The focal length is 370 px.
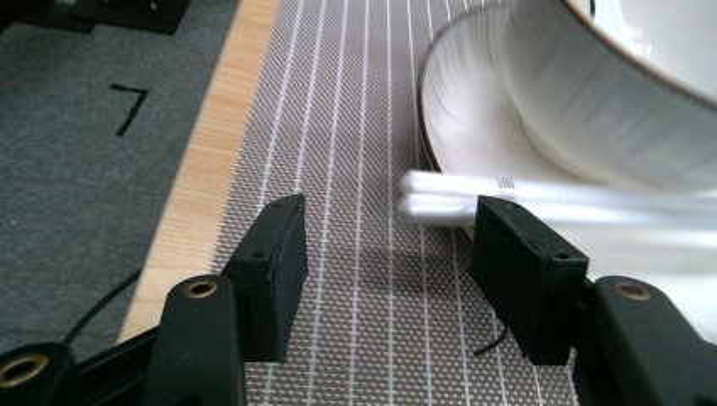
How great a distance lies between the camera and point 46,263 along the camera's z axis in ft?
2.433

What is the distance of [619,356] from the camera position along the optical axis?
2.15 inches

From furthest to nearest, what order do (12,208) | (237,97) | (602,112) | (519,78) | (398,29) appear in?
(12,208) > (398,29) > (237,97) > (519,78) > (602,112)

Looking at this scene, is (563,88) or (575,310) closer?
(575,310)

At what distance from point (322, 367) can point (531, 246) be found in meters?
0.077

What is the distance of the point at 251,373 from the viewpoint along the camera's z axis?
11.2 cm

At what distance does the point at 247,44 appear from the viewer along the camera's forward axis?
7.30 inches

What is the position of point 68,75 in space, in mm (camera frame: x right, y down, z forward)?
(-782, -344, 982)

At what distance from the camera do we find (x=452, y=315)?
0.131 metres

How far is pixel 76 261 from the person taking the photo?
2.466ft

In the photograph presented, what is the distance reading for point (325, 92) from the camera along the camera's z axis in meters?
0.176

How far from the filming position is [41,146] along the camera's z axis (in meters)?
0.869

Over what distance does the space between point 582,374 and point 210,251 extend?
114mm

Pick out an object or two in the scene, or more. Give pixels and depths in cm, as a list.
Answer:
- white plate (460, 110): 16.9 cm
- white bowl (611, 87): 10.2 cm
- light wooden table (203, 161): 14.8 cm

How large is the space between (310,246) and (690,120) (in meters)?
0.119

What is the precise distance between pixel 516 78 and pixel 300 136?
0.294 ft

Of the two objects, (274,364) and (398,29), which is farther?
(398,29)

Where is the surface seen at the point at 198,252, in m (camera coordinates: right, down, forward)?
(-0.056, 0.018, 0.129)
